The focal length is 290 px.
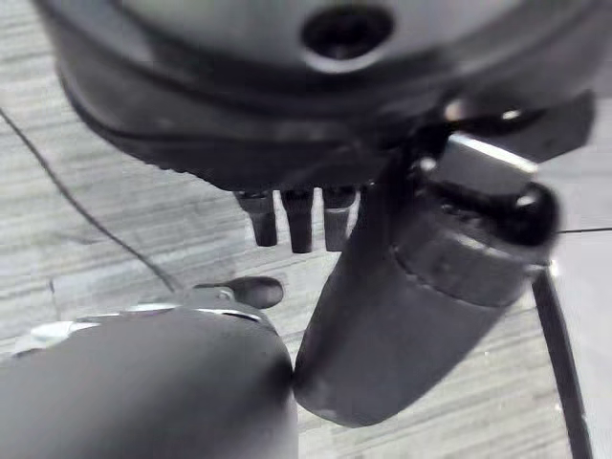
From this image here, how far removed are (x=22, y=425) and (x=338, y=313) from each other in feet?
0.293

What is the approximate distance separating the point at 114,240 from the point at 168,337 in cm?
54.7

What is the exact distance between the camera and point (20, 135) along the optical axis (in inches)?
20.75

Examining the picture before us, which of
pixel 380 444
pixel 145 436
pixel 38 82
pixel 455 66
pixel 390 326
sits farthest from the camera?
pixel 380 444

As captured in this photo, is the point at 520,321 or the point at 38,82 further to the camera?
the point at 520,321

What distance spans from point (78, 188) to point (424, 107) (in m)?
0.694

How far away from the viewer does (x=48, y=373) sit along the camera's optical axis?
0.095 meters

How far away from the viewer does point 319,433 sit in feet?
2.100

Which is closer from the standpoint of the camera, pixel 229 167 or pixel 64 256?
pixel 229 167

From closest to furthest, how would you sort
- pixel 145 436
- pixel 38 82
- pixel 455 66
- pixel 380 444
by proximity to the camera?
1. pixel 455 66
2. pixel 145 436
3. pixel 38 82
4. pixel 380 444

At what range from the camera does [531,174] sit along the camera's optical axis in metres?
0.045

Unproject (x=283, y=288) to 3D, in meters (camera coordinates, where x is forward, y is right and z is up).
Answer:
(0.619, -0.078, -0.102)

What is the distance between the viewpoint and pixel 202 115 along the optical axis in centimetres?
4.8

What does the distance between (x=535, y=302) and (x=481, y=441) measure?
1.213 feet

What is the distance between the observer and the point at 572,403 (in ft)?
2.203

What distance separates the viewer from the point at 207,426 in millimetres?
98

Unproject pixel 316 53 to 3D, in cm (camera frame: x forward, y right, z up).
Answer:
(3.9, -0.1, 2.6)

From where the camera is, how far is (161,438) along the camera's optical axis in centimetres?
8.6

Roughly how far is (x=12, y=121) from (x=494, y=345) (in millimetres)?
1117

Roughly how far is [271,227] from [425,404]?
0.694 meters

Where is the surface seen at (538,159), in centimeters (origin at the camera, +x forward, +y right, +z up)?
(4.6, 3.5, 1.3)

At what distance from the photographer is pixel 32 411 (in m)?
0.079

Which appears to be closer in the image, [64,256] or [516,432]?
[64,256]
